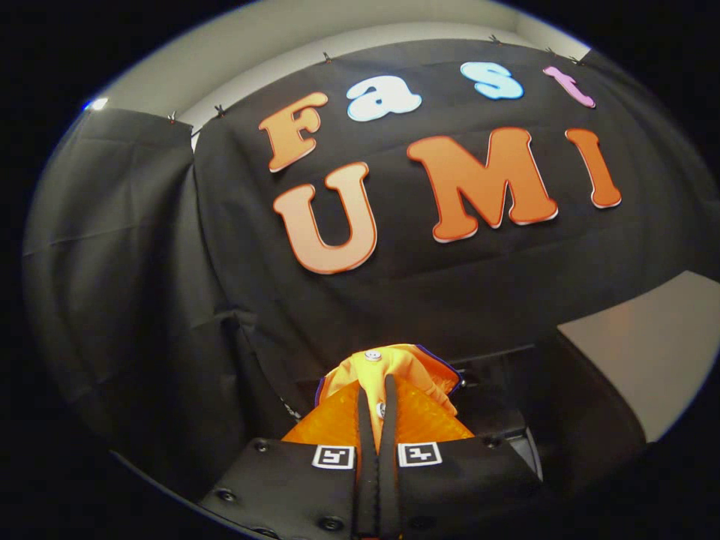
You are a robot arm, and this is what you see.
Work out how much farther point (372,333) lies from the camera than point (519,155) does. 236 millimeters.
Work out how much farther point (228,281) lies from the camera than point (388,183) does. 157 millimeters.
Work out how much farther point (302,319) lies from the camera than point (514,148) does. 324 millimeters.
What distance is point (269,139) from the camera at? 745 millimeters.
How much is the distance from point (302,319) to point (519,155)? 905 millimeters.
